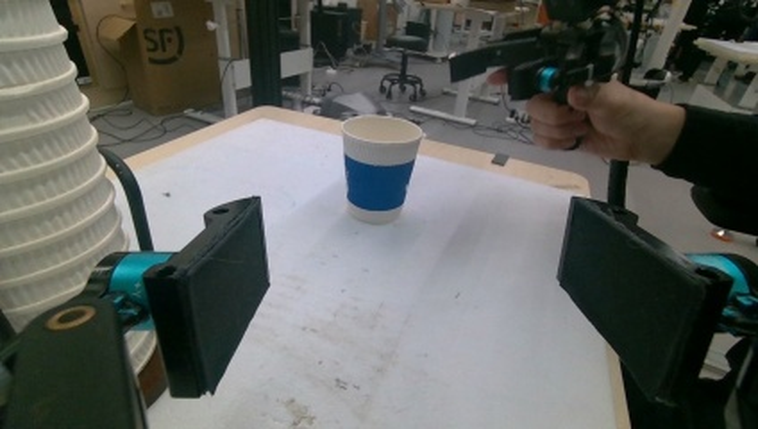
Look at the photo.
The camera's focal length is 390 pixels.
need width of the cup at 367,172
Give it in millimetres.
It's about 65 millimetres across.
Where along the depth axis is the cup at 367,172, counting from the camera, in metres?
The depth is 0.36 metres.
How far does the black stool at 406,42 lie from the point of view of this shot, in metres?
Its depth is about 2.96 metres.
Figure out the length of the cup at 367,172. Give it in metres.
My estimate is 0.11 metres.
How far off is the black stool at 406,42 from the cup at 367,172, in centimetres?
~291 centimetres
